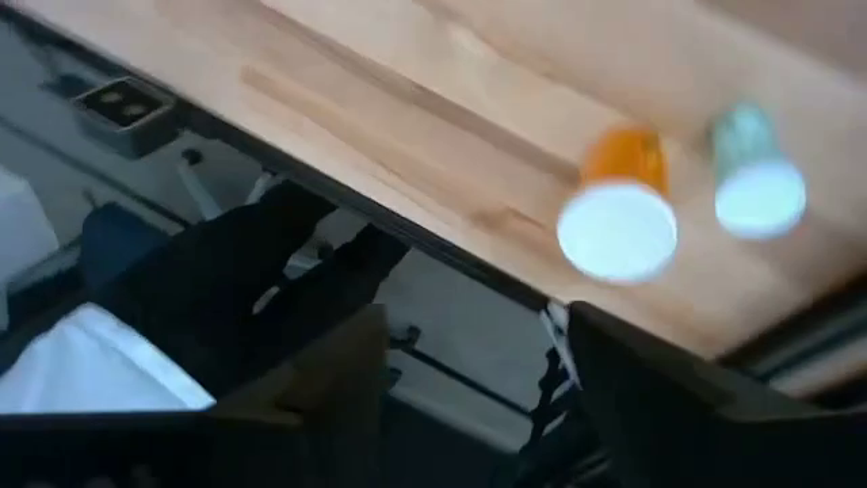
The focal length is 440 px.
Input: Give me the side offset to the orange bottle @ (x=622, y=204), measured from the fingertips.
A) left 58 mm
B) right 58 mm
Output: B)
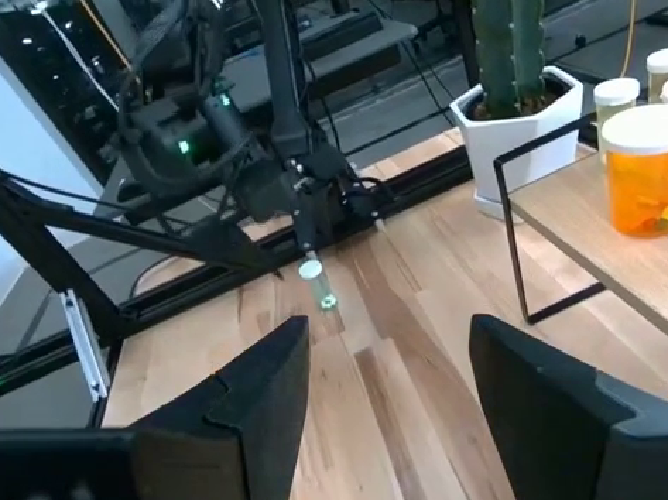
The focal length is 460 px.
Input: Give me the side offset to the orange bottles @ (x=646, y=171), measured from the fingertips.
A) right 148 mm
B) left 148 mm
Output: A)
